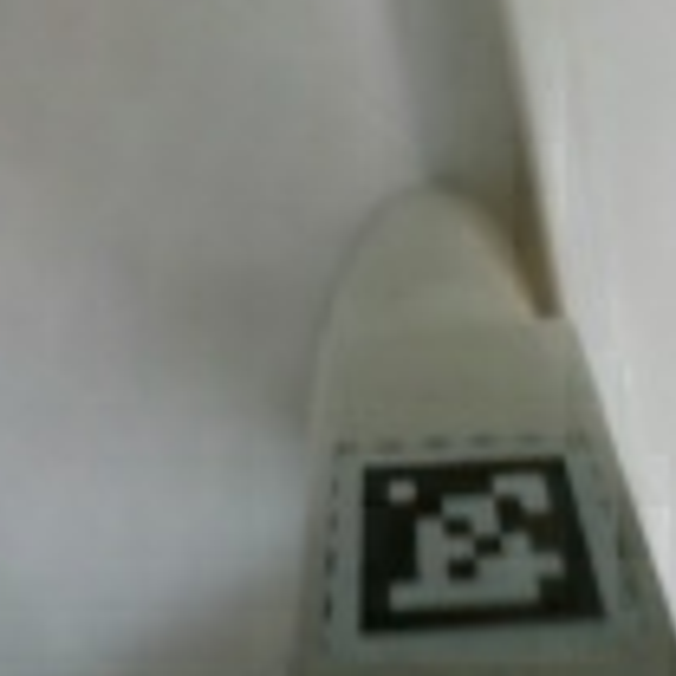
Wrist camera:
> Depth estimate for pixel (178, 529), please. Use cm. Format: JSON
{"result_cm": 16.2}
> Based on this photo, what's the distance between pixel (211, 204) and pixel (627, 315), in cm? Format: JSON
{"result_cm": 6.1}
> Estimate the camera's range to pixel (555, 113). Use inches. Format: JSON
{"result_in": 4.8}
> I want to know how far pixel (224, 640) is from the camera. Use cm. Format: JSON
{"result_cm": 16.5}
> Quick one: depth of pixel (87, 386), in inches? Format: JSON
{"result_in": 6.2}
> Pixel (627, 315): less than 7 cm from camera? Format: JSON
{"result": false}
